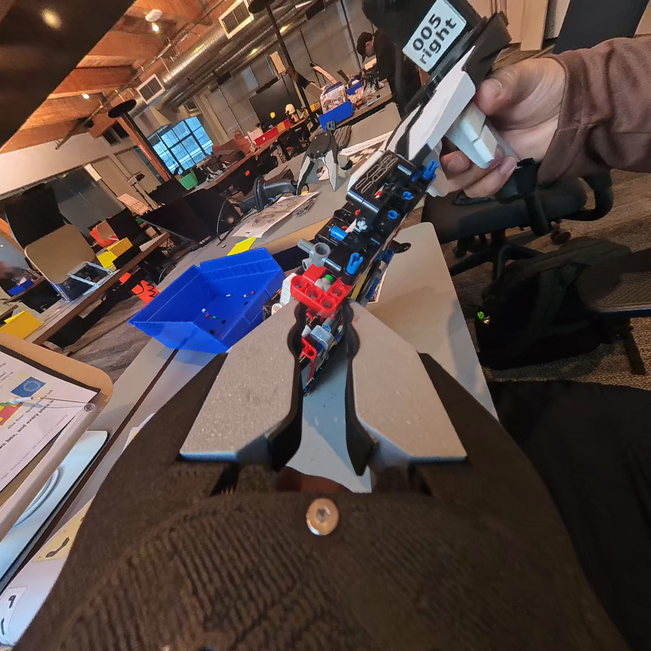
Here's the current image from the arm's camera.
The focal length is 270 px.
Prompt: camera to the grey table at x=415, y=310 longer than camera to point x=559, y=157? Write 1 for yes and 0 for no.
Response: 1

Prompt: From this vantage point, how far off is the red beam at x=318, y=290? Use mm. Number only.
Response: 126

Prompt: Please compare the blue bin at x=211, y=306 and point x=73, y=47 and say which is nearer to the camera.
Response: blue bin at x=211, y=306

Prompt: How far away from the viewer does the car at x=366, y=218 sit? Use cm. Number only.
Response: 13.6

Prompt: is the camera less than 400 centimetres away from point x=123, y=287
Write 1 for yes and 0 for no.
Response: 1

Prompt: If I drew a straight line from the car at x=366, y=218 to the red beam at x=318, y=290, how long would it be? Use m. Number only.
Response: 0.045

